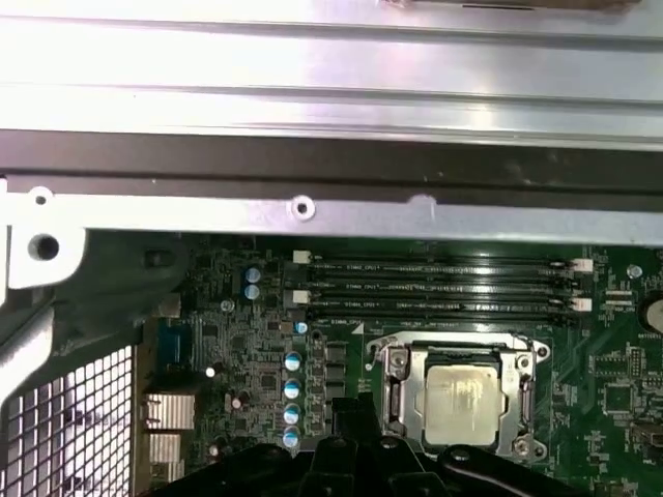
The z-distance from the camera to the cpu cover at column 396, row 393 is 22.2 centimeters.
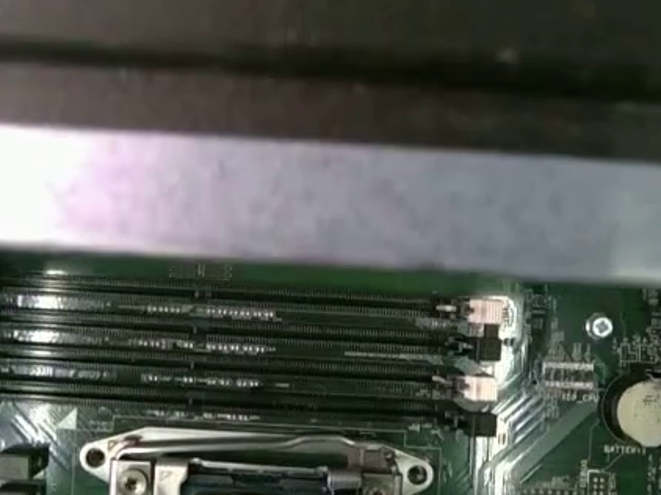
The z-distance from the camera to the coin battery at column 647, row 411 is 18.2 centimeters.
